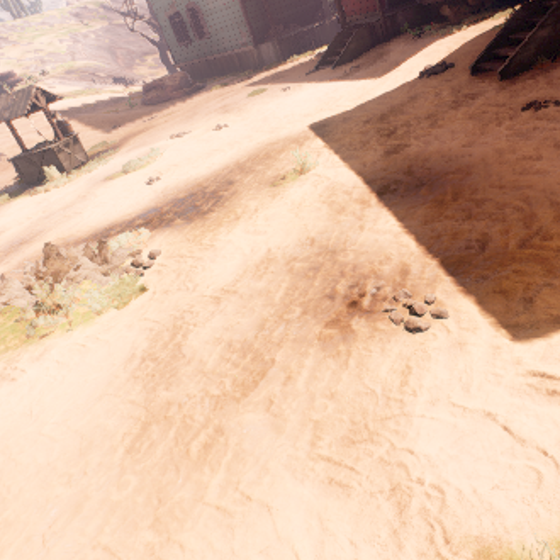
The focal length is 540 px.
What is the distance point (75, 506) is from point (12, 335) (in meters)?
3.56

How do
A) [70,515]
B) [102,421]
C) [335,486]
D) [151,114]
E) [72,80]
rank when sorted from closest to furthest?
1. [335,486]
2. [70,515]
3. [102,421]
4. [151,114]
5. [72,80]

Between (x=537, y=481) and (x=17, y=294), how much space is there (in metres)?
6.21

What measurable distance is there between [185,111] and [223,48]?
8.36 metres

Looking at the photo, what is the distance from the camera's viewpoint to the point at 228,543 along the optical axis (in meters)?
3.02

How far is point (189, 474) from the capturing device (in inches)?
142

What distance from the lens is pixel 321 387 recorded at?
3.88 metres

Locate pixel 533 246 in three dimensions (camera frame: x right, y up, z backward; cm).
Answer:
(219, 28, -446)

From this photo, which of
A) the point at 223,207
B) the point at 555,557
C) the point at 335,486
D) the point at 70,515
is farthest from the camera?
the point at 223,207

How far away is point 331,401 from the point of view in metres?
3.72

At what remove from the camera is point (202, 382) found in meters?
4.48

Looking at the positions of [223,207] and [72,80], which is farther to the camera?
[72,80]

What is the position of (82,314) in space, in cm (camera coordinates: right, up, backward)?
(-225, -41, -659)

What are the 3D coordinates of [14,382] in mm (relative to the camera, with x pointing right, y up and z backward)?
(-2591, -1023, -5692)

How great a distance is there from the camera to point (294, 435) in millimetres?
3568

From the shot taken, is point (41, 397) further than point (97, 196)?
No

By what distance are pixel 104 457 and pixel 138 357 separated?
4.16 ft

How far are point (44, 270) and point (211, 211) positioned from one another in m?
2.37

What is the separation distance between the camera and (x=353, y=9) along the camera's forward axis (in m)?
20.3

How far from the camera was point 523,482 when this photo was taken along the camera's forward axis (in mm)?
2638

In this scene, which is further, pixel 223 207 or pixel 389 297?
pixel 223 207

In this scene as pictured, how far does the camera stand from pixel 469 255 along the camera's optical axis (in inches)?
186

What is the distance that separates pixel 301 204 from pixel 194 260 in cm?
157
